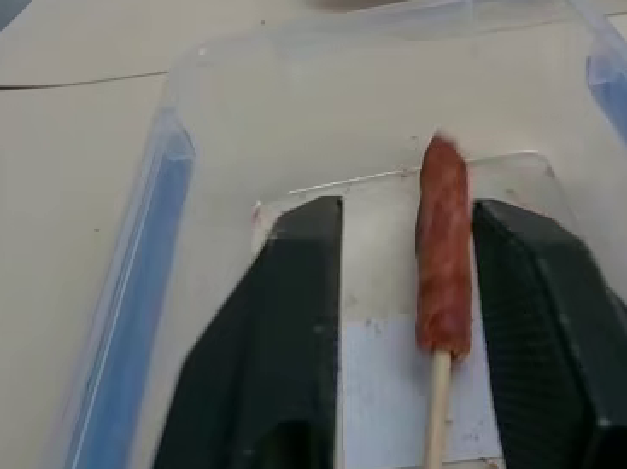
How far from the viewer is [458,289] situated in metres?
0.18

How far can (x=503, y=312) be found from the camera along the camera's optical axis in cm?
7.9

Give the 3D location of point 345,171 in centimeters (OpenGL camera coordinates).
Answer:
(1.2, 2.4, -25.3)

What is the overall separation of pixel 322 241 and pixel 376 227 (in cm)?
15.2

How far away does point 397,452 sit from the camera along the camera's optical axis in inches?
6.72

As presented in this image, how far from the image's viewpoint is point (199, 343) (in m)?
0.07

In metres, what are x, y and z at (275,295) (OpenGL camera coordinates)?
(-0.004, -0.006, -0.071)

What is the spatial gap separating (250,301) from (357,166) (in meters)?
0.19

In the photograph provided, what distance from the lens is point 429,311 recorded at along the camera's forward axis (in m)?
0.18

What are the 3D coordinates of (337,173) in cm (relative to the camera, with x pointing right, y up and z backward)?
(0.9, 2.3, -25.4)

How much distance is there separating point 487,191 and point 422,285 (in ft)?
0.19

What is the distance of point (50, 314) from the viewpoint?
0.22 meters

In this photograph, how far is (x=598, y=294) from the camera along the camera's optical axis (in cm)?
6.7

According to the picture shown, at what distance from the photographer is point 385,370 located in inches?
7.47

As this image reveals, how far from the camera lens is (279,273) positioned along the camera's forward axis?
0.07 m
